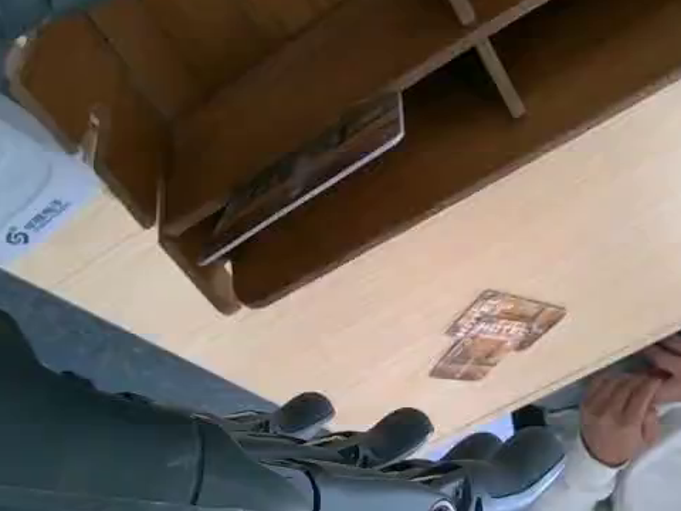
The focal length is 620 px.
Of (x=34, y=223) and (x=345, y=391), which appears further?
(x=345, y=391)

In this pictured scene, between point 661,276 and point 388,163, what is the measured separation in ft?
1.216

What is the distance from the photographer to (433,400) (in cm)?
54.5

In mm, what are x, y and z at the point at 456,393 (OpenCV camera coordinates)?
(105, 125, 543)

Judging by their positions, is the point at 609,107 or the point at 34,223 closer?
the point at 609,107

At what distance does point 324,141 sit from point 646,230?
1.108 ft

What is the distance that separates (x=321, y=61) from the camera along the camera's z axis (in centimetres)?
18.7

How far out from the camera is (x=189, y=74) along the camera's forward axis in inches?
8.62

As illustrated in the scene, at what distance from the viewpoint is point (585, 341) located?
519 millimetres

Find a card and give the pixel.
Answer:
(308, 176)

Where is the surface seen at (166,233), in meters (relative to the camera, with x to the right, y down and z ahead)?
(-0.049, -0.006, 0.182)

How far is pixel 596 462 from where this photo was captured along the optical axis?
74.6 centimetres

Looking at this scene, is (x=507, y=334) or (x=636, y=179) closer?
(x=636, y=179)

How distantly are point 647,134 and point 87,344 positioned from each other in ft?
5.000

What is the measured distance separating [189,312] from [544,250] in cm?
23.9

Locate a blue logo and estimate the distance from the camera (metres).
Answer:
[39,219], 0.290 metres

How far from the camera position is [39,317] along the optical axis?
1502 millimetres

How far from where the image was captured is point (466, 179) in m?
0.164

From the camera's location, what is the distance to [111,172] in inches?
6.91

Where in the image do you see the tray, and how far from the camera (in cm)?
(361, 54), 17.8 cm
